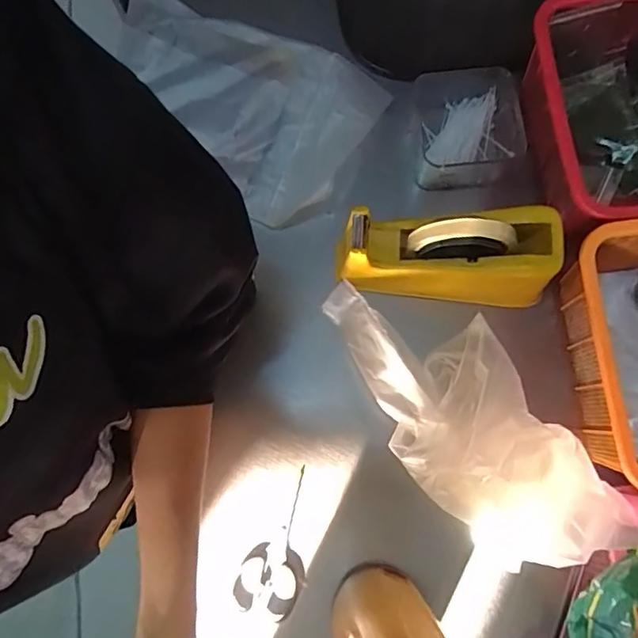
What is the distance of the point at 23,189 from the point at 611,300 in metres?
0.525

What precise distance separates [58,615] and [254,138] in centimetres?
131.2

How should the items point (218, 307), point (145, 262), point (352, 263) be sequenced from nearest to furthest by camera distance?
point (145, 262), point (218, 307), point (352, 263)

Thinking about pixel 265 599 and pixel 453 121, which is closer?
pixel 265 599

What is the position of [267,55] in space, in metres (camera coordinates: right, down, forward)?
(-0.055, -0.285, 0.582)

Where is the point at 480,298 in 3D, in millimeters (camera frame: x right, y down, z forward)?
(154, -19, 515)

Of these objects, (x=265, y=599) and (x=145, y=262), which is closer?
(x=145, y=262)

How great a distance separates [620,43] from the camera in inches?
21.24

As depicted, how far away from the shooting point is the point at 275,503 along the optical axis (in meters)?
0.600

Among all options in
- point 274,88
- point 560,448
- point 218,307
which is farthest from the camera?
point 274,88

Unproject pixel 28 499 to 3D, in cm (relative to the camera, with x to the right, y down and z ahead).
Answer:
(-15.2, 9.4, 28.0)

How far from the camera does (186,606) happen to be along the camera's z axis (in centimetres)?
33.8

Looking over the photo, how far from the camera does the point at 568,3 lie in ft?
1.644

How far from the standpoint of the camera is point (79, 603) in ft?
4.350

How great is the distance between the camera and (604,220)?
1.486ft

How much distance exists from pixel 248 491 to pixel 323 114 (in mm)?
418

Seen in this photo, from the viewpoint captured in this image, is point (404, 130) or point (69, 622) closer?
point (404, 130)

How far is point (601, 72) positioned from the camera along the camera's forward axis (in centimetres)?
56.5

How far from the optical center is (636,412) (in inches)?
18.55

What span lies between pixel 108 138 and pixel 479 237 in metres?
0.310

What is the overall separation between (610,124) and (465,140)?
154 millimetres

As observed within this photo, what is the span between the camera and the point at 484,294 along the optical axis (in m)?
0.503
